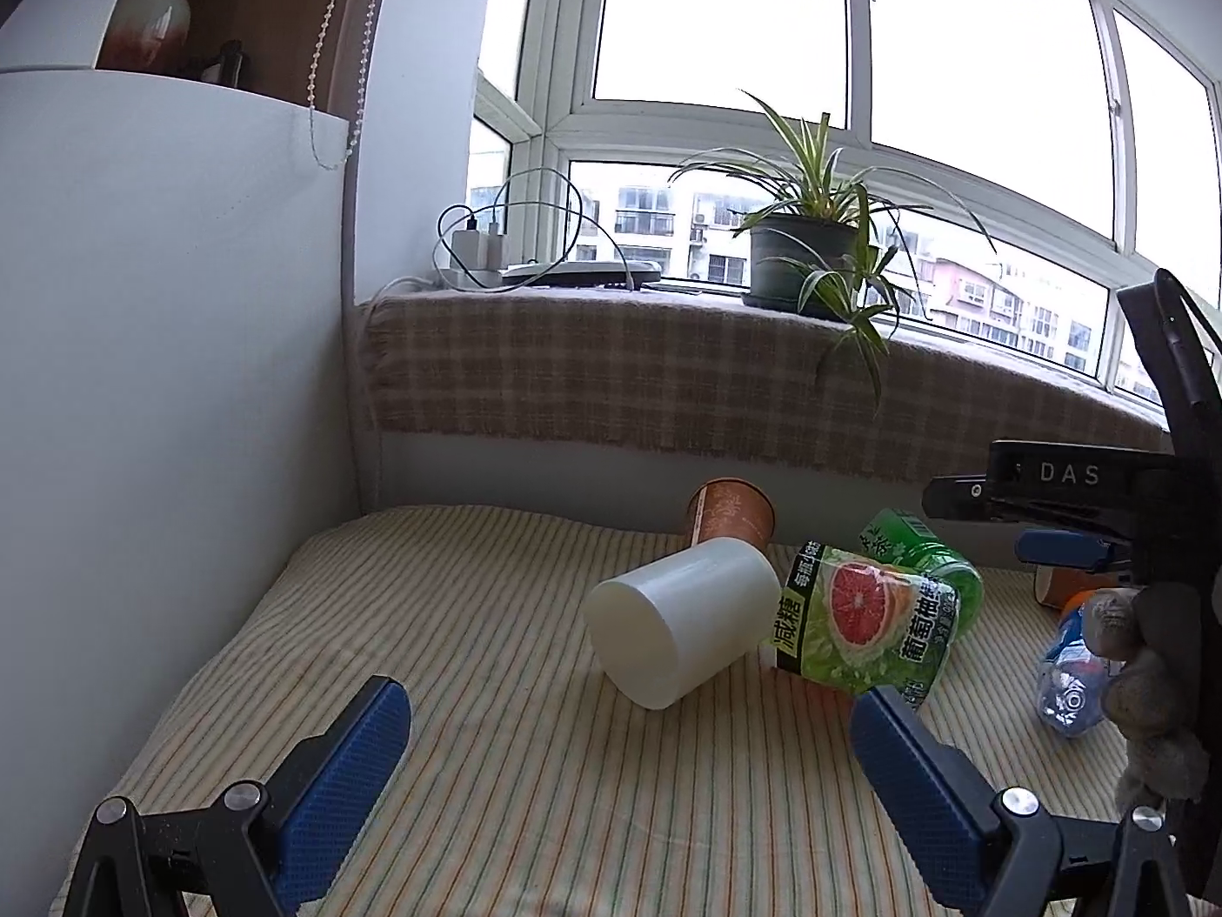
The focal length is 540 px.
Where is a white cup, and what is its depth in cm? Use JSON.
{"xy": [674, 621], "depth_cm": 24.8}
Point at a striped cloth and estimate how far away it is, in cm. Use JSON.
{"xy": [568, 868], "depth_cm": 18.8}
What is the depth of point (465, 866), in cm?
18.2
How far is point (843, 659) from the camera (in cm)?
25.4
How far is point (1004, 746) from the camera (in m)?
0.244
